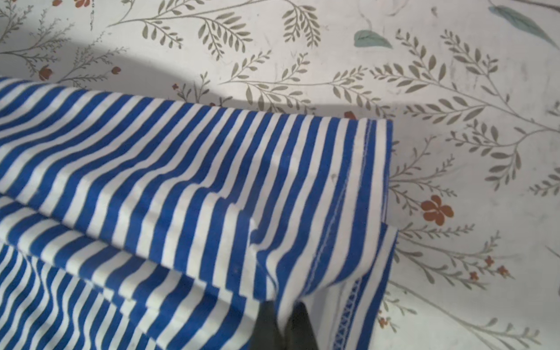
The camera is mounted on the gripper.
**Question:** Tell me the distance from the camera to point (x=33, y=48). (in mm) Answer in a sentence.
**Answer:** It's roughly 221 millimetres from the lens.

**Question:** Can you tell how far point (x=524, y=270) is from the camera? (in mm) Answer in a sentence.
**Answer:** Point (x=524, y=270) sits about 147 millimetres away.

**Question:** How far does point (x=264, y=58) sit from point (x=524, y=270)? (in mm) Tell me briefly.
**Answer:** Straight line: 176 millimetres.

